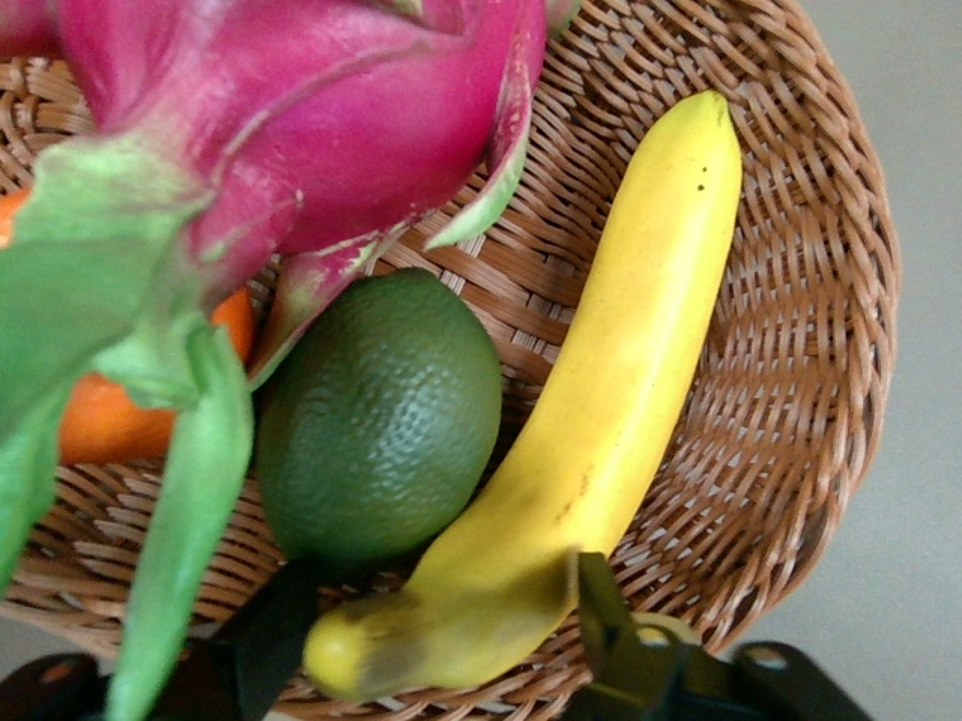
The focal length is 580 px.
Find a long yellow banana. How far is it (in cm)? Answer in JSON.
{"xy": [489, 592], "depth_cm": 13.9}
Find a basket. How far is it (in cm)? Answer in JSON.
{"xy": [773, 446], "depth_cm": 17.7}
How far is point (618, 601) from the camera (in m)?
0.13
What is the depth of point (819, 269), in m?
0.18
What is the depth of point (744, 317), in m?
0.20
